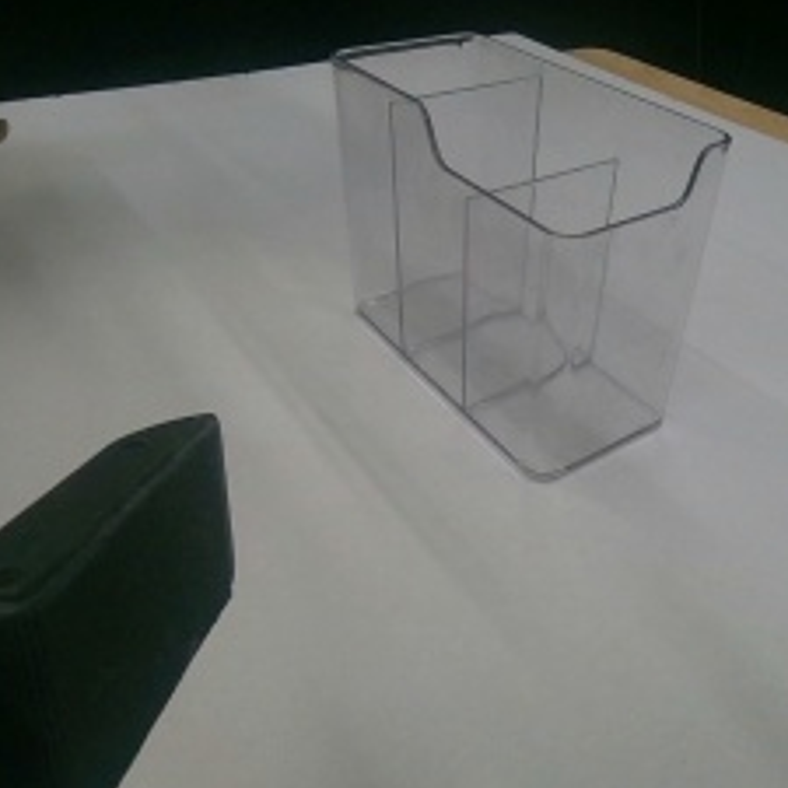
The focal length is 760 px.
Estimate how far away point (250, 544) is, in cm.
21.9
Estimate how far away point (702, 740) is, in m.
0.18
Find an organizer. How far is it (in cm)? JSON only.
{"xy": [464, 127], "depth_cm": 26.8}
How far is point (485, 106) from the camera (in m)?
0.27
